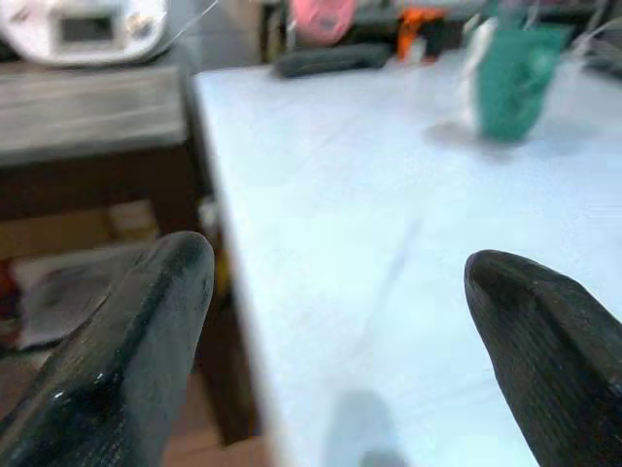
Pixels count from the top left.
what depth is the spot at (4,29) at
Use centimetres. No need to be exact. approximately 71 centimetres
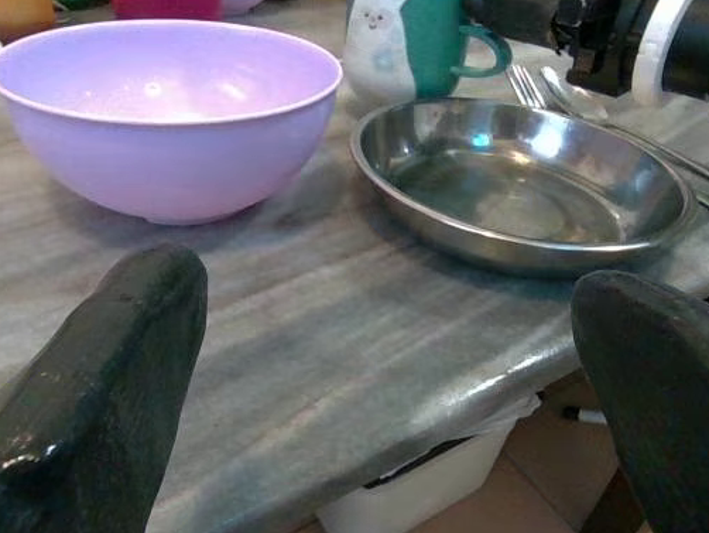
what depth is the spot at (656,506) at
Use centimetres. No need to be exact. approximately 8 centimetres
